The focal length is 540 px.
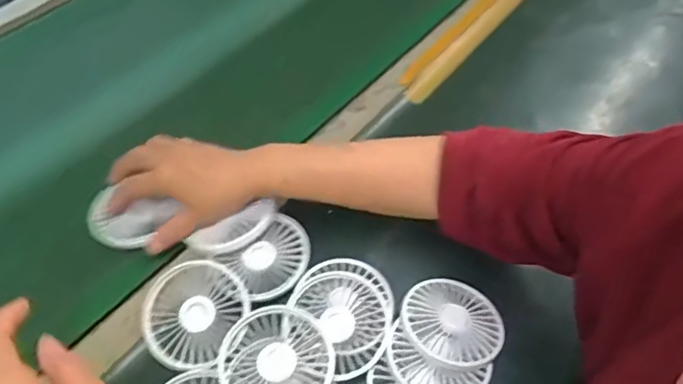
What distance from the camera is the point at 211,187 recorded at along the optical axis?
0.48m

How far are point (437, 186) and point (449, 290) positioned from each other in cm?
10.0

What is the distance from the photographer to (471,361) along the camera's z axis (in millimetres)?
440

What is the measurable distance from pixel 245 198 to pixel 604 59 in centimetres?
51.5

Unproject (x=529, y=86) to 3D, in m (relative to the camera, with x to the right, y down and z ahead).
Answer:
(0.230, -0.129, 0.657)

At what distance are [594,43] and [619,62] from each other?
0.133 ft

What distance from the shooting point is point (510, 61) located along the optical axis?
64.6cm

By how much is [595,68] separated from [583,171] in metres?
0.41

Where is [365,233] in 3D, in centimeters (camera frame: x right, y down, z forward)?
(2.2, 3.9, 50.8)

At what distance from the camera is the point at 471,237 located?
47.5 centimetres

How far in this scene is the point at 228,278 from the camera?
475mm

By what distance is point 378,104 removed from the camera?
2.035 ft

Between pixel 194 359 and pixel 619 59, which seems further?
pixel 619 59

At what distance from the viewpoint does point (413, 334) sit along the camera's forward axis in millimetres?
448

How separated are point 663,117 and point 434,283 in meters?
0.43

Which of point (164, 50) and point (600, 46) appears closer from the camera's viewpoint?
point (600, 46)

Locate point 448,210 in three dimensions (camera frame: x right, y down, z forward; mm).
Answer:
(93, 16, 469)

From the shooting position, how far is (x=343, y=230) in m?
0.51

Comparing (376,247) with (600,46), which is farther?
(600,46)

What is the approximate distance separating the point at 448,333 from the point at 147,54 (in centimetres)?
63.8

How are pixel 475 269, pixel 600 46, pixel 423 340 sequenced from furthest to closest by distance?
1. pixel 600 46
2. pixel 475 269
3. pixel 423 340

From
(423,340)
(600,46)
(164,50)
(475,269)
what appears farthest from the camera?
(164,50)

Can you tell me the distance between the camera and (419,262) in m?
0.51
